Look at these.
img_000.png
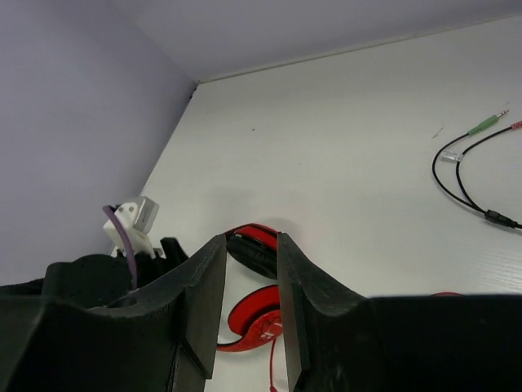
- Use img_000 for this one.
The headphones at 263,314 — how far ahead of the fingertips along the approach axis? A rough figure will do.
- 67 mm
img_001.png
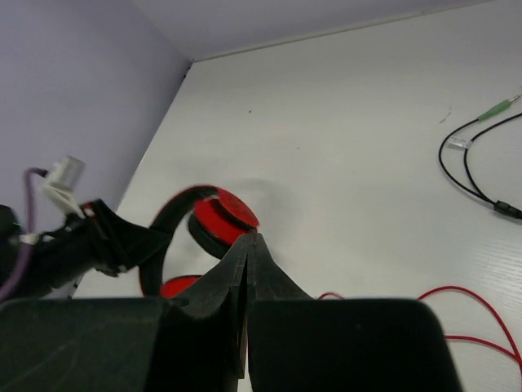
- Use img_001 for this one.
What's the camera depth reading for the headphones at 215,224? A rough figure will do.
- 364 mm
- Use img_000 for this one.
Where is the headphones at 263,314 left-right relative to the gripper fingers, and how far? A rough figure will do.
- 6 mm to the right
